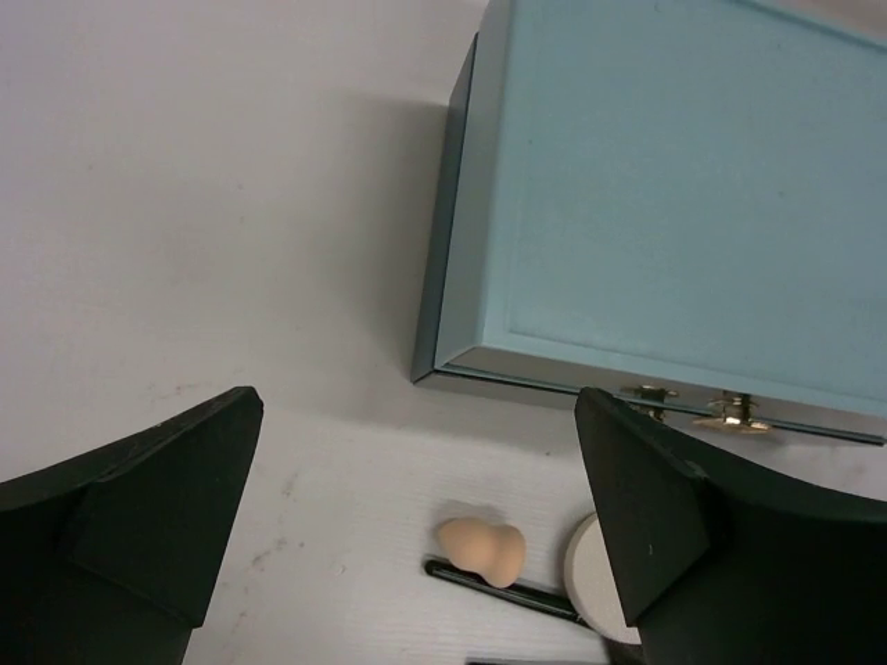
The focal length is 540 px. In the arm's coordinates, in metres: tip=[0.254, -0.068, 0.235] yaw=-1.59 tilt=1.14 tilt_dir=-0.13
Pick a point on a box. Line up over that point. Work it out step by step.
Box: pixel (665, 194)
Spot straight below the gripper: (360, 441)
Gap right in the image ≈ 0.137 m
Gap up in the image ≈ 0.115 m
Image right, in the arm's axes = (cos(yaw), sin(yaw)) = (cos(-1.59), sin(-1.59)) = (-0.019, -1.000)
Image up, in the arm's axes = (-sin(yaw), cos(yaw)) = (1.000, -0.019)
Move = gap right × image right + gap up × image up = 0.137 × (-0.019, -1.000) + 0.115 × (1.000, -0.019) = (0.112, -0.139) m
Target = tip + move = (0.254, -0.068) + (0.112, -0.139) = (0.366, -0.207) m
Length of the move = √(0.112² + (-0.139)²) = 0.179 m
Lined up to begin with (within 0.02 m)? 0.179 ≥ 0.02, so no
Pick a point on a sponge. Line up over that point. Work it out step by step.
Sponge: pixel (481, 549)
Spot straight below the gripper: (360, 441)
Gap right in the image ≈ 0.076 m
Gap up in the image ≈ -0.069 m
Image right, in the arm's axes = (cos(yaw), sin(yaw)) = (cos(-1.59), sin(-1.59)) = (-0.019, -1.000)
Image up, in the arm's axes = (-sin(yaw), cos(yaw)) = (1.000, -0.019)
Move = gap right × image right + gap up × image up = 0.076 × (-0.019, -1.000) + (-0.069) × (1.000, -0.019) = (-0.070, -0.075) m
Target = tip + move = (0.254, -0.068) + (-0.070, -0.075) = (0.184, -0.143) m
Length of the move = √((-0.070)² + (-0.075)²) = 0.103 m
Lined up to begin with (within 0.02 m)? 0.103 ≥ 0.02, so no
